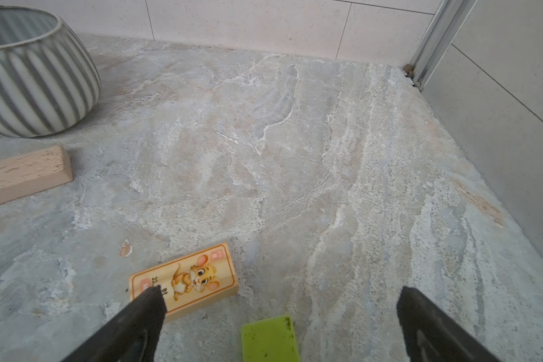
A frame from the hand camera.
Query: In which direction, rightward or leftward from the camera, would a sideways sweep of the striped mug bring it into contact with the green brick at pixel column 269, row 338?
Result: Rightward
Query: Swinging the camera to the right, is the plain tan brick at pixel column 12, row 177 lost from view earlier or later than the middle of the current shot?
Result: Earlier
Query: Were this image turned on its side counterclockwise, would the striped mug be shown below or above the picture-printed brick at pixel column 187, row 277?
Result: Below
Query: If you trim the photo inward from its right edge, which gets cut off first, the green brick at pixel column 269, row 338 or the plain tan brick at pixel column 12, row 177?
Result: The green brick
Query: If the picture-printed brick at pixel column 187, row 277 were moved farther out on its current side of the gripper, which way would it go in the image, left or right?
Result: Left
